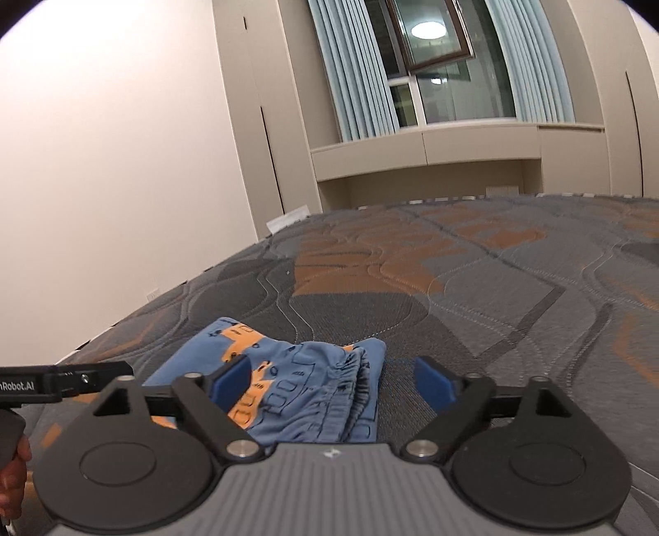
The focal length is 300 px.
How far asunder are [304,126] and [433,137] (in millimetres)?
790

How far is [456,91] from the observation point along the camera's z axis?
1.92 m

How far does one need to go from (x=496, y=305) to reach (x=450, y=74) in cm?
240.9

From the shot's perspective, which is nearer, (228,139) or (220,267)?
(220,267)

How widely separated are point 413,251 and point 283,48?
1.78 meters

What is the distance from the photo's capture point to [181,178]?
61.81 inches

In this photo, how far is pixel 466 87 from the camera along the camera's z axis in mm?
1885

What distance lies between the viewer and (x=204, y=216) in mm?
1745

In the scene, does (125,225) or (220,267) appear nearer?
(220,267)

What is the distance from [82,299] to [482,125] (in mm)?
2218

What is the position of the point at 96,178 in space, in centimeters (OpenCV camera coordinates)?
(-117.1, -53.0, 110.2)

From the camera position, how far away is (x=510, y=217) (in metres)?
0.73

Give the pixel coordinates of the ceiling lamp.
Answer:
(428, 29)

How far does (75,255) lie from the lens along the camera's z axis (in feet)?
3.44

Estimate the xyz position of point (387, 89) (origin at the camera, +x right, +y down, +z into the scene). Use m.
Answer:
(0.384, -1.390, 1.824)

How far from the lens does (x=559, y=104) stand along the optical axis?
1371 mm

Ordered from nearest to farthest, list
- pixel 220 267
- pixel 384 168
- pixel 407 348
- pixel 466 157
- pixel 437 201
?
pixel 407 348 → pixel 220 267 → pixel 437 201 → pixel 466 157 → pixel 384 168

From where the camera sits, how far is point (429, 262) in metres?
0.54
